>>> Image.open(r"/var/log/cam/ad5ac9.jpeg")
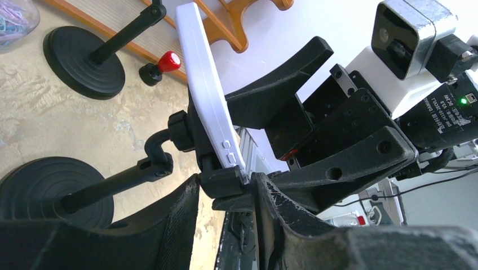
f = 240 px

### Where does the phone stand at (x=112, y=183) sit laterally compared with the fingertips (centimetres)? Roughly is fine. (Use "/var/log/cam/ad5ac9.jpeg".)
11 to the left

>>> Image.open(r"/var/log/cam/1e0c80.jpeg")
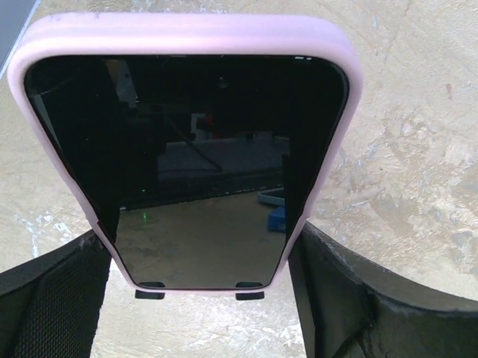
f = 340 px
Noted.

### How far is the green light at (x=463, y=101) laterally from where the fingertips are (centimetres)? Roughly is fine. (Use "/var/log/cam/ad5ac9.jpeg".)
17 to the right

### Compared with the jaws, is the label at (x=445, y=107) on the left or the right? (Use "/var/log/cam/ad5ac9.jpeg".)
right

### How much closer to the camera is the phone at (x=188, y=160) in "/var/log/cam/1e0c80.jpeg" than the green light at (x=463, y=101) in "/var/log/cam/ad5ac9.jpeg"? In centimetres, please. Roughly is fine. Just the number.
9

